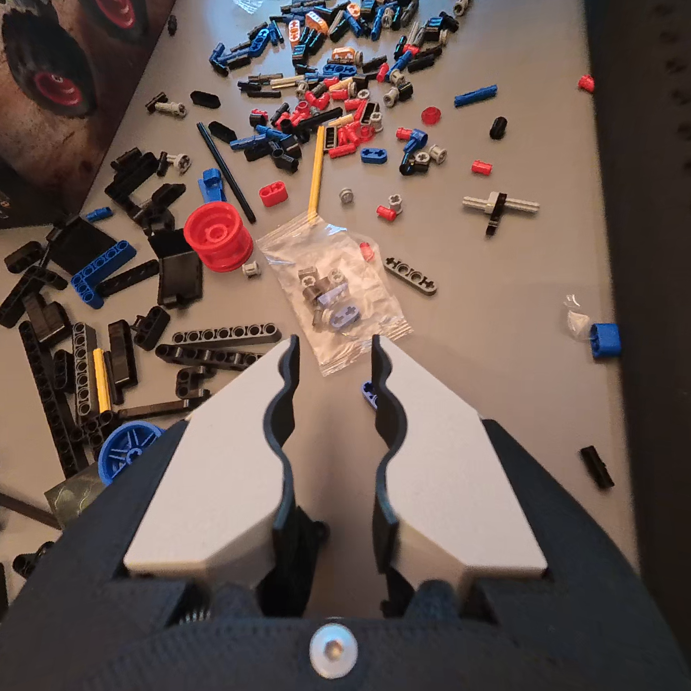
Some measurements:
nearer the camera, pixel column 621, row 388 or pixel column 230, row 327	pixel column 621, row 388
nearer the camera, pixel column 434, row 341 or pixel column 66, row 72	pixel column 434, row 341
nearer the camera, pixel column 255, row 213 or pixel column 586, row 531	pixel column 586, row 531
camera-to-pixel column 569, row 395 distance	16.4 cm
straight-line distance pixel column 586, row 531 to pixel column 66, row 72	33.6 cm
